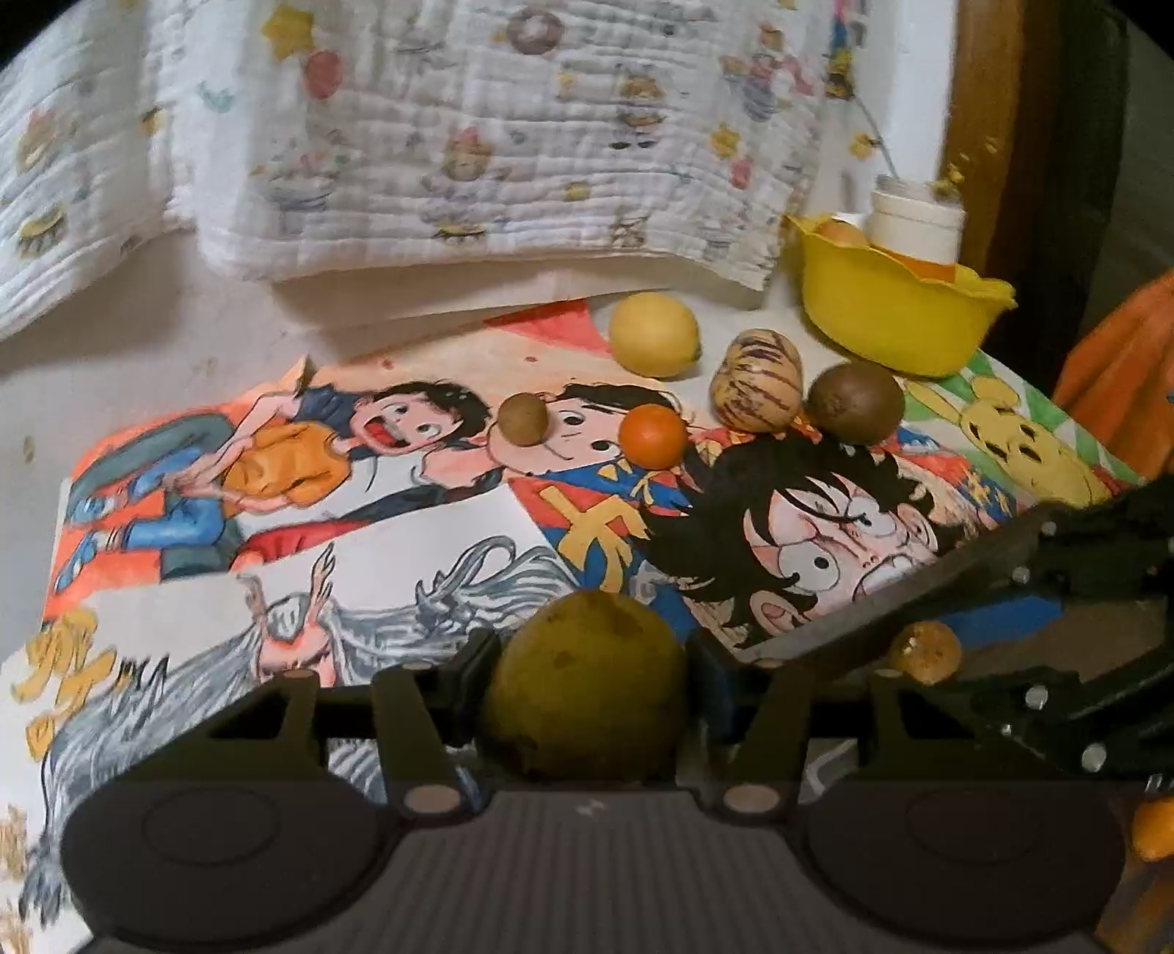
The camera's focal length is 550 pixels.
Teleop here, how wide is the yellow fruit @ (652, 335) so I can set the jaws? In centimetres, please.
about 5.9 cm
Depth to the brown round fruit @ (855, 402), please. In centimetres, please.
about 28.1 cm
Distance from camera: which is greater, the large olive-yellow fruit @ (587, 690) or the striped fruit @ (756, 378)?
the striped fruit
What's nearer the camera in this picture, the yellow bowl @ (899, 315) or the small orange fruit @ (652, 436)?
the small orange fruit
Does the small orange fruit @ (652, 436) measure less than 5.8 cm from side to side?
yes
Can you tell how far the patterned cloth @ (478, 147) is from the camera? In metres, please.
about 0.250 m
